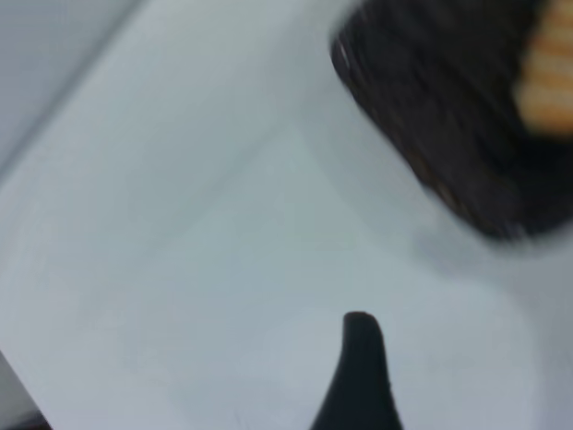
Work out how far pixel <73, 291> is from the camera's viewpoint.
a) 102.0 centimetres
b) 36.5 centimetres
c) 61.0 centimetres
c)
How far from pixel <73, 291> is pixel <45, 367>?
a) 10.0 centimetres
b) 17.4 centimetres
a)
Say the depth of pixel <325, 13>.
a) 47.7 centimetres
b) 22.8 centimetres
a)
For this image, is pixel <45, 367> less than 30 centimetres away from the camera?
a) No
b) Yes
a)
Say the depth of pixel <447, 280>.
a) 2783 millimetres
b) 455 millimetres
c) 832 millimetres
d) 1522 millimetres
b)
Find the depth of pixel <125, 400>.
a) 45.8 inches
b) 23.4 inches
b)
